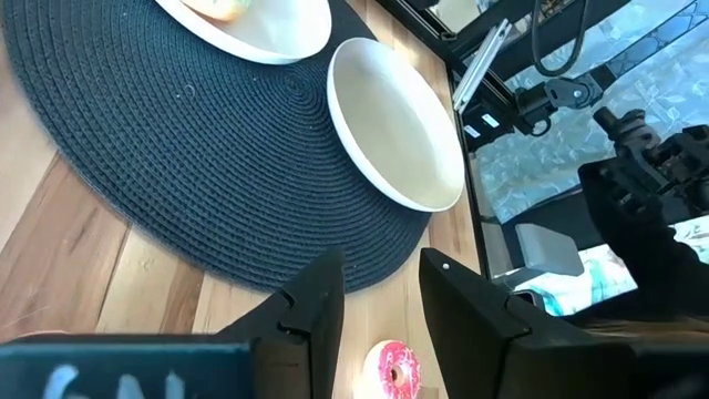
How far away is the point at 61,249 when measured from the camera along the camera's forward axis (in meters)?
0.17

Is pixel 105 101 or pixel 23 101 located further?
pixel 105 101

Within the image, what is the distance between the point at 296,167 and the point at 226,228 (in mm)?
83

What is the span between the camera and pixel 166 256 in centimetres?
20.2

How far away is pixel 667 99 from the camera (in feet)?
5.95

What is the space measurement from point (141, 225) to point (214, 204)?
0.04m

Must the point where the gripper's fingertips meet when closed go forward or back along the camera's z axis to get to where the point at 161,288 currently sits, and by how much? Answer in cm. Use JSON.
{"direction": "forward", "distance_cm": 8.5}

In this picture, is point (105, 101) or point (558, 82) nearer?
point (105, 101)

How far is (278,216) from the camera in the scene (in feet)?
0.85

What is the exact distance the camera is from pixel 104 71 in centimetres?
21.5

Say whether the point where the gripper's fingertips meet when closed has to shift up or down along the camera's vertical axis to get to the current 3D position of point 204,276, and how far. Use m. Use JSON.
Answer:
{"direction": "down", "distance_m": 0.024}

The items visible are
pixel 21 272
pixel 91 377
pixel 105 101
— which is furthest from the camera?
pixel 105 101

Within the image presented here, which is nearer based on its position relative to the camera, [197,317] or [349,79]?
[197,317]

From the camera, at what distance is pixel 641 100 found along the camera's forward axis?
74.77 inches

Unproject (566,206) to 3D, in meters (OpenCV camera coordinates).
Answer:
(1.207, 0.020, 2.053)

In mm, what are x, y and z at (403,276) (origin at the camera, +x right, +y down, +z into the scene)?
(43, 68, 334)

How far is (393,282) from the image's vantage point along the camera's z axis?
0.32 meters

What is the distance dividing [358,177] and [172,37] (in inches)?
7.24

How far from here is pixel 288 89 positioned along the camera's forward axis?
0.32 m

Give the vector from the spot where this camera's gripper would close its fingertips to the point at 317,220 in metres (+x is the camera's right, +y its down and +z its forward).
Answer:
(-0.041, -0.006, 0.175)

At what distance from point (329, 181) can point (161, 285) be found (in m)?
0.15

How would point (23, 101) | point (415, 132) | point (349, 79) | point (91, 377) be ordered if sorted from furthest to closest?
1. point (415, 132)
2. point (349, 79)
3. point (23, 101)
4. point (91, 377)

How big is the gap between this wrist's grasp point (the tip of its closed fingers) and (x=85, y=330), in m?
0.15

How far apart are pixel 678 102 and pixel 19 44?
2431 millimetres

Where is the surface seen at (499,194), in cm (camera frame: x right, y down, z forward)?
(97.3, -6.0, 245.5)

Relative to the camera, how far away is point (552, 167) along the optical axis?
87.44 inches

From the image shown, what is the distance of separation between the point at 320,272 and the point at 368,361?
0.660 ft
